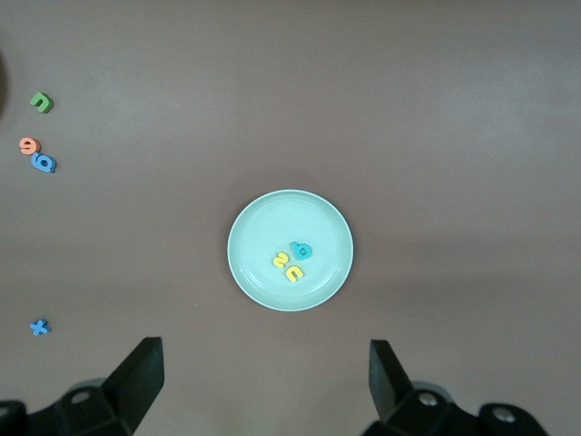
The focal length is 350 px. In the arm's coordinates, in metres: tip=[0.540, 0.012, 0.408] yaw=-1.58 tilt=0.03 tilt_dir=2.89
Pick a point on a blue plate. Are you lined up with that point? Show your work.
Blue plate: at (289, 241)
Where the gripper would land: (285, 220)
Offset right in the image ≈ 0.005 m
Offset up in the image ≈ -0.034 m
Image right, in the arm's axes = (cos(yaw), sin(yaw)) = (cos(-1.58), sin(-1.58)) = (-0.009, -1.000)
Image up, in the arm's axes = (-sin(yaw), cos(yaw)) = (1.000, -0.009)
Move = offset right · image right + offset up · image up = 0.005 · (-0.009, -1.000) + (-0.034) · (1.000, -0.009) = (-0.034, -0.005) m
Goal = tip + move = (0.540, 0.012) + (-0.034, -0.005) = (0.506, 0.007) m
Distance to move = √((-0.034)² + (-0.005)²) = 0.034 m
Lined up (within 0.02 m)? 0.034 ≥ 0.02, so no
